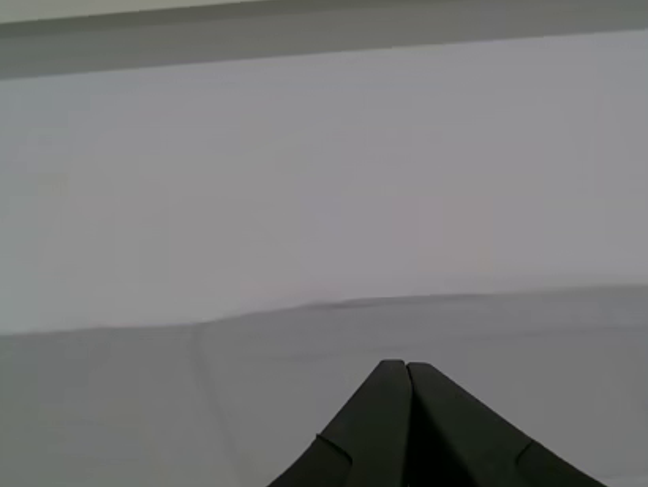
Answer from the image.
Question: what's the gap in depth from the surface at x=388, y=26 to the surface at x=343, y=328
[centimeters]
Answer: around 11.0 cm

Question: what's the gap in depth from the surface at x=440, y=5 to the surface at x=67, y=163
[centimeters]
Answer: around 6.7 cm

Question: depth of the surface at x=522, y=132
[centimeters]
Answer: around 48.0 cm

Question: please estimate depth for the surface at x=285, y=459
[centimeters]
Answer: around 44.3 cm

